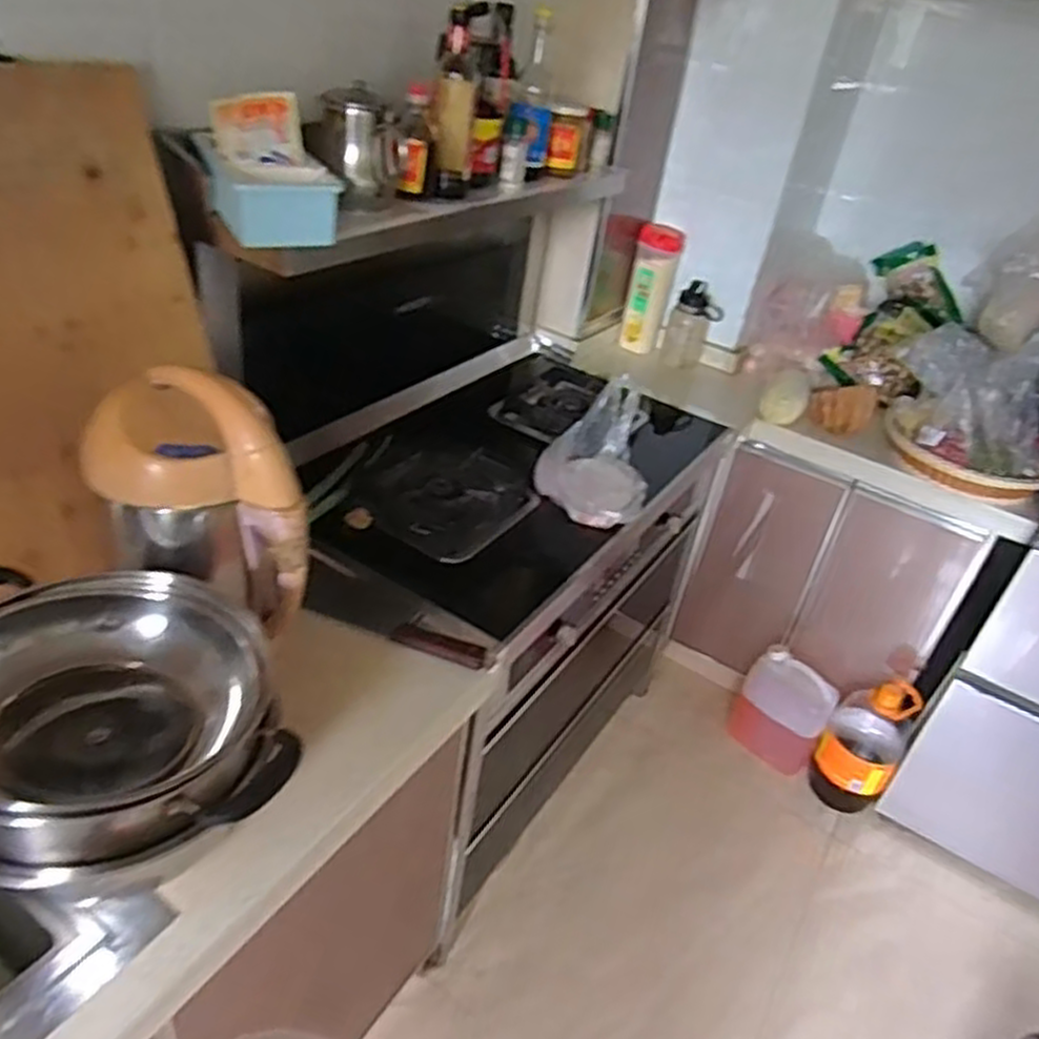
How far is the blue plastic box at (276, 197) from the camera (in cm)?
94.3
